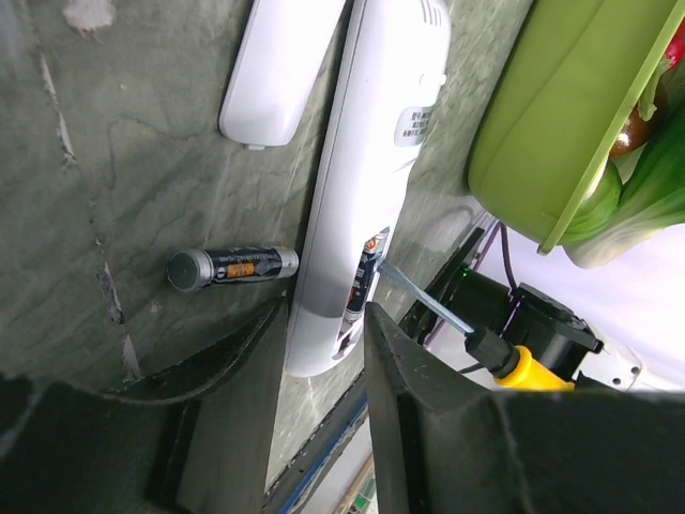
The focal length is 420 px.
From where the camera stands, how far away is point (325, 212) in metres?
0.13

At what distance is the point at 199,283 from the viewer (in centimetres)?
9.3

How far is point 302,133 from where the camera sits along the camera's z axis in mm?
117

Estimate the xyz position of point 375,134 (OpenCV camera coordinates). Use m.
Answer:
(0.009, -0.035, 0.116)

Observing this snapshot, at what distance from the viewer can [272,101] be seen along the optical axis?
95 millimetres

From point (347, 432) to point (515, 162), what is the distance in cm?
25.3

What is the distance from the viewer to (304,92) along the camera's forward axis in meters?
0.10

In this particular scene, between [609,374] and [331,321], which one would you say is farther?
[609,374]

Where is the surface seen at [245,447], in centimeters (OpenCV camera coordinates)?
(-2.0, 3.8, 8.5)

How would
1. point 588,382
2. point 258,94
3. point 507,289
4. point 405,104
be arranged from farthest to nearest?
point 507,289 → point 588,382 → point 405,104 → point 258,94

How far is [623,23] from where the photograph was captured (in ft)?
0.76

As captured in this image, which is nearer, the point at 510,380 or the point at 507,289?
the point at 510,380

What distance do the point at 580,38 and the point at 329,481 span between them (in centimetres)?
42.0

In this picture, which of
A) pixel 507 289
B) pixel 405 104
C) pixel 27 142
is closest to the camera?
pixel 27 142

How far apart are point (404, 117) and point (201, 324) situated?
8.1 cm

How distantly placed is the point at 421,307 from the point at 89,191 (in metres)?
0.36

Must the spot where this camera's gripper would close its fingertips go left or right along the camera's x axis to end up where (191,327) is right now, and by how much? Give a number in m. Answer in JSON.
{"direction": "left", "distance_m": 0.035}

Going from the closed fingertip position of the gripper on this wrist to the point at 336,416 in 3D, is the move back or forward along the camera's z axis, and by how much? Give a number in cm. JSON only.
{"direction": "forward", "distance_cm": 16.6}

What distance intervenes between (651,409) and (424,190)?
0.22m

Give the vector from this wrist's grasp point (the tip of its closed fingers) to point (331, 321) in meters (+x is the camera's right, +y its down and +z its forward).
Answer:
(0.002, 0.005, 0.004)

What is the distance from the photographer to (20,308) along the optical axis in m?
0.07

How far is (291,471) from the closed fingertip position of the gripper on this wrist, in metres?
0.18

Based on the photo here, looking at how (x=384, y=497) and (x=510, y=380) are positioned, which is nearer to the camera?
(x=384, y=497)

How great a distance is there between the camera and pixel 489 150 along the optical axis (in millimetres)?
289

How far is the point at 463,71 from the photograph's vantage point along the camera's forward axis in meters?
0.21

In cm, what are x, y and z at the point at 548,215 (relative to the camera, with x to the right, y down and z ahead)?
(13.6, -2.9, 27.3)
